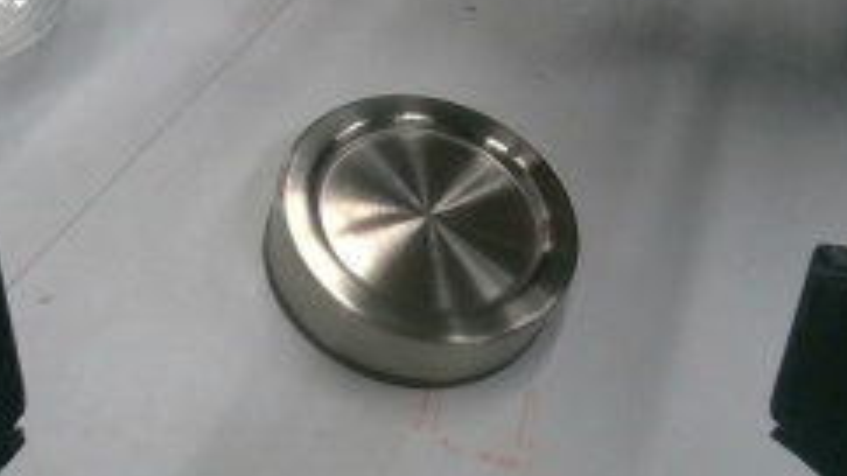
Q1. Can you tell whether the round steel lid at (418, 246) is broader than 0.034 m?
A1. Yep

